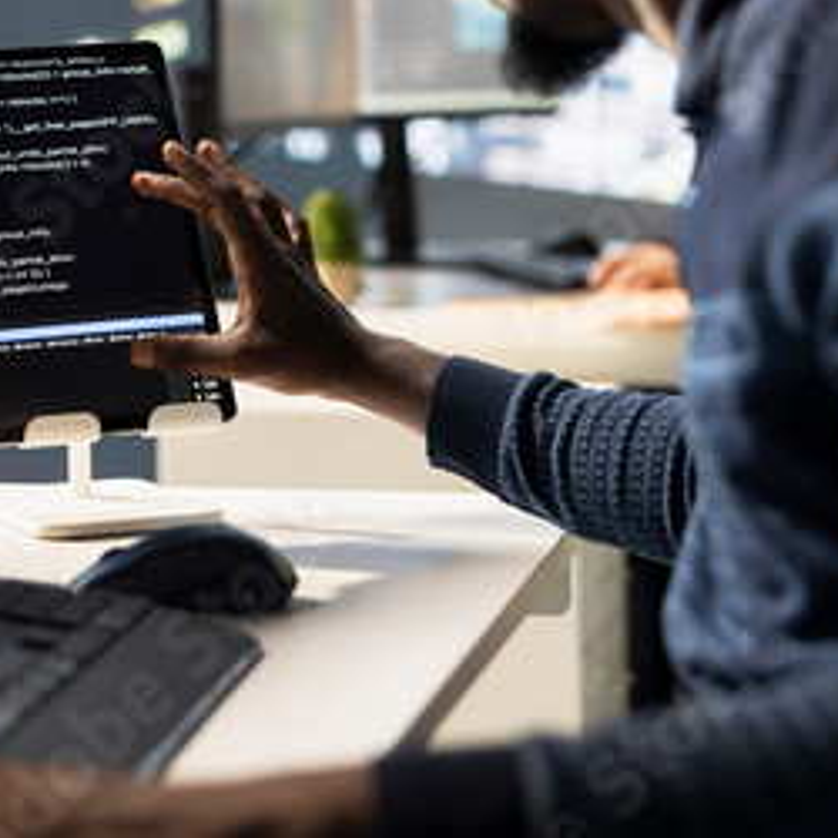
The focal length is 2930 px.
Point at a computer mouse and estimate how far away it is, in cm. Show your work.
Pixel: (199, 571)
Edge pixels: (75, 578), (293, 574)
Apparent size = sqrt((293 - 75)^2 + (578 - 574)^2) = 218 px
Actual size ≈ 11.4 cm
Depth = focal length * actual size / apparent size = 2930 * 11.4 / 218 = 153.2 cm
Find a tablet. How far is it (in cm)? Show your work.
Pixel: (62, 236)
Edge pixels: (25, 51), (102, 430)
Apparent size = sqrt((102 - 25)^2 + (430 - 51)^2) = 387 px
Actual size ≈ 22.9 cm
Depth = focal length * actual size / apparent size = 2930 * 22.9 / 387 = 173.4 cm
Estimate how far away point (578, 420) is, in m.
1.667
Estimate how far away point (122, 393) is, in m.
1.729
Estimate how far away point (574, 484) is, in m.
1.651
